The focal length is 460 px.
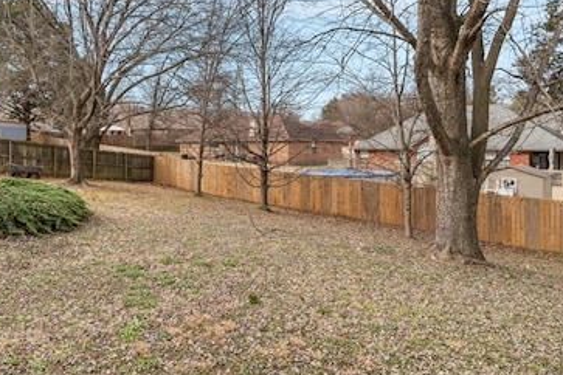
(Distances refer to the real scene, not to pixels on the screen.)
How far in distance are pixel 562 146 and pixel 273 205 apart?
15.9 metres

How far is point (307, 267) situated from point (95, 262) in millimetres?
2602

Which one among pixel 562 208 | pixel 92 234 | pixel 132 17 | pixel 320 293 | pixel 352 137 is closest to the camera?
pixel 320 293

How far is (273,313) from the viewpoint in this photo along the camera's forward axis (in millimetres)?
4154

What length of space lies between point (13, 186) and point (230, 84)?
337 inches

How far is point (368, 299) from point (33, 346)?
3.05m

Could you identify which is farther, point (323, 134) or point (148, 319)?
point (323, 134)

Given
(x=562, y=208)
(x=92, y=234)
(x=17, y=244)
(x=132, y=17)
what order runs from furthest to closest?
(x=132, y=17), (x=562, y=208), (x=92, y=234), (x=17, y=244)

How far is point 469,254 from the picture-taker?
7367 mm

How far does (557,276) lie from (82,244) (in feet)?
24.0

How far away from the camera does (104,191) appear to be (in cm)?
1363

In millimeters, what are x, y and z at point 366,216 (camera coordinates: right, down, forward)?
(2496, 806, 14023)

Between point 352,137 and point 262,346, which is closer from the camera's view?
point 262,346

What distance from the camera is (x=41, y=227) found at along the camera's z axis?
665 cm

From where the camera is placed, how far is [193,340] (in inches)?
137

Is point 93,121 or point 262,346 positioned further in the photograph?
point 93,121

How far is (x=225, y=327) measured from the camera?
12.3 ft

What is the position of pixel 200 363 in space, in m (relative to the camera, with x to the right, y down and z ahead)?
(-0.55, 1.16, 3.14)

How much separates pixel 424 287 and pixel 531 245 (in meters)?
7.11

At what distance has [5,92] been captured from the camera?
21.0 metres

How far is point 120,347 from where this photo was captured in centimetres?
325

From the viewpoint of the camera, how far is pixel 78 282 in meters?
4.64

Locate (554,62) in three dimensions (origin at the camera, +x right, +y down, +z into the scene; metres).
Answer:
(4.77, -2.22, 8.28)
